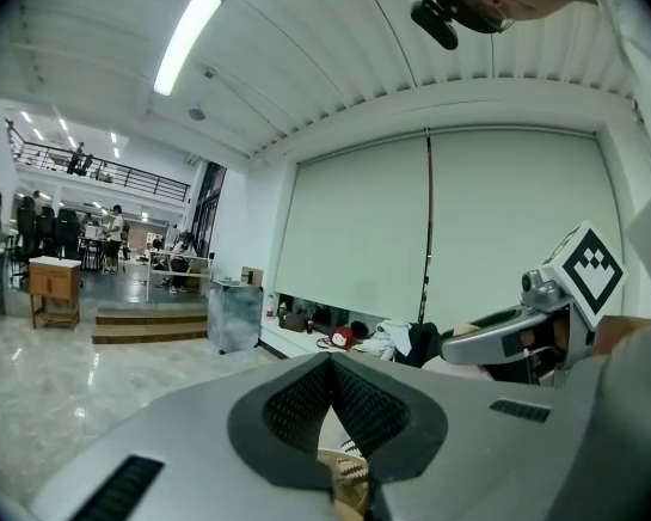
- What depth would a depth sensor at the camera report for the surface at (203,189)?
- 3.96 metres.
- The surface at (449,232) is how far from the camera?
- 1.28 metres.
- Would you say the surface at (344,216) sits under 1 metre away from the camera? Write 1 for yes and 0 for no.
- 0
- How far is the surface at (174,324) located from the surface at (203,189)?
- 3.59 metres.
- What depth would a depth sensor at the camera report for the surface at (256,108)?
- 1.69 metres.
- Give the depth of the surface at (360,232) relative to the camera.
- 1.74 metres.
